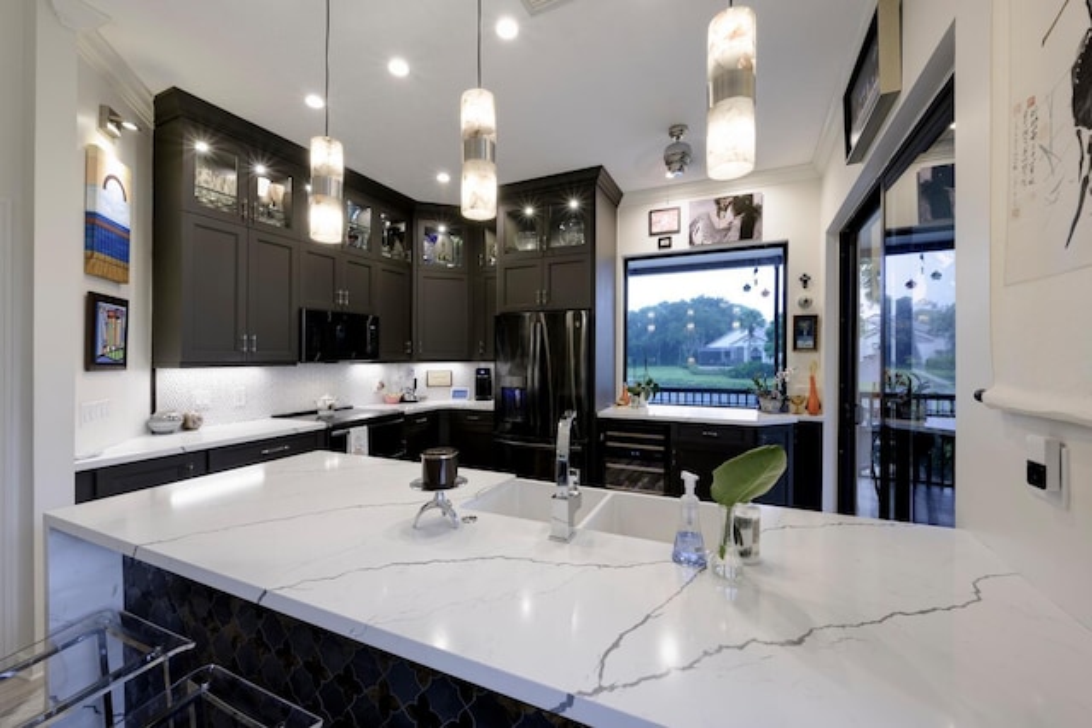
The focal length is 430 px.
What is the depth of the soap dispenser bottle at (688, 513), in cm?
101.2
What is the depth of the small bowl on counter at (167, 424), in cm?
271.9
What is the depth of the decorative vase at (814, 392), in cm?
347.5
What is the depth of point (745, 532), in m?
1.007
